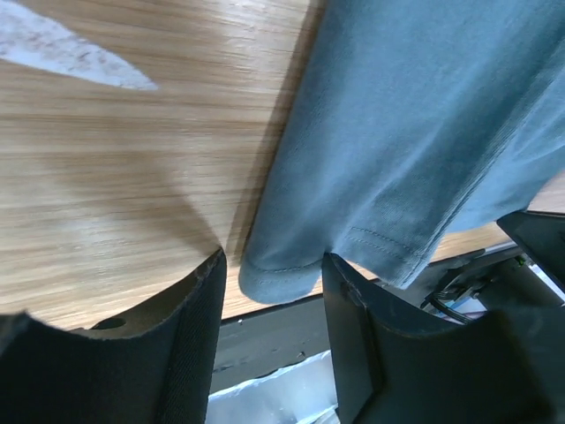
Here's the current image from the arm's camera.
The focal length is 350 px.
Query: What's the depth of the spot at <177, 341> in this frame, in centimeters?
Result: Approximately 7.7 centimeters.
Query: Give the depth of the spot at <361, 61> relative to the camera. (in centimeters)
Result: Approximately 9.6 centimeters.
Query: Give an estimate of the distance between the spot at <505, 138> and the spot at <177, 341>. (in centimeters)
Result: Approximately 13.3 centimeters.
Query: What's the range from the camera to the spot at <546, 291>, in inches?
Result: Approximately 13.1 inches.
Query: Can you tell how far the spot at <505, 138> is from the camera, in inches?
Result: Approximately 5.1 inches.
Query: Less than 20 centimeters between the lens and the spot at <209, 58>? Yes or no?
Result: Yes.
